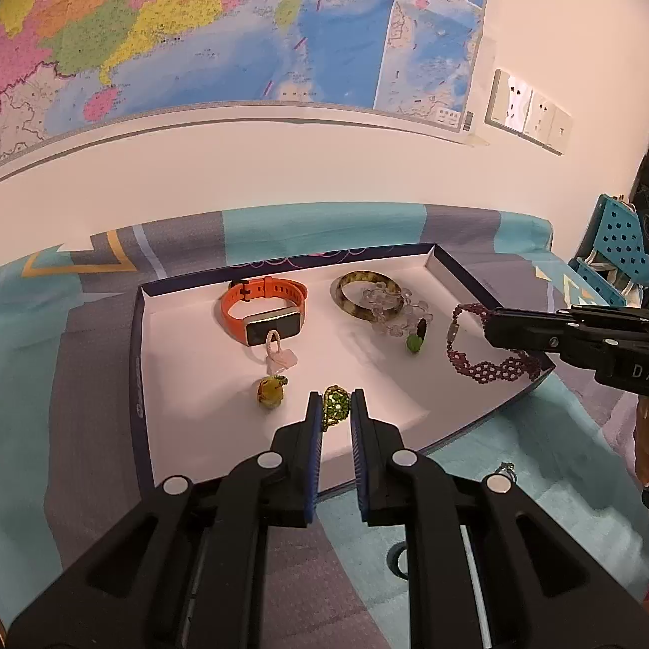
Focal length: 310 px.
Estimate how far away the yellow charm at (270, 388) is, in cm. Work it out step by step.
Actual size ~ 2.2 cm
Edge pixels: (266, 408), (274, 375)
Apparent size = sqrt((274 - 266)**2 + (408 - 375)**2) = 34 px
Depth = focal length * actual size / apparent size = 310 * 2.2 / 34 = 20.1 cm
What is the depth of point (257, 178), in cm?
28.2
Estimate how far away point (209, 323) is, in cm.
22.9
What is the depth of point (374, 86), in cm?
25.2
